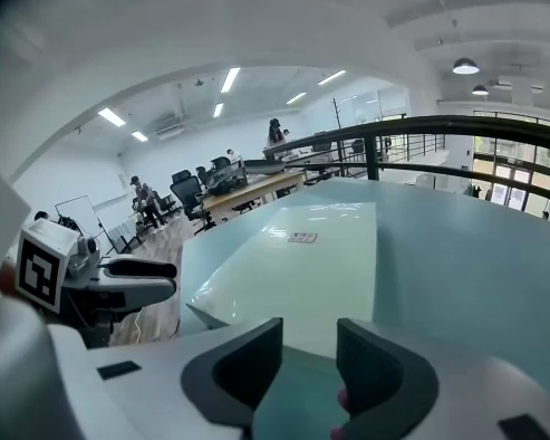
Q: does the spot at (183, 245) sit closer to the lens than the box at (308, 256) does
a: Yes b: No
A: b: No
Q: does the spot at (251, 173) sit closer to the lens than the spot at (300, 370) does
a: No b: Yes
A: a: No
Q: does the spot at (461, 239) sit closer to the lens than the spot at (443, 228) does
a: No b: Yes
A: b: Yes
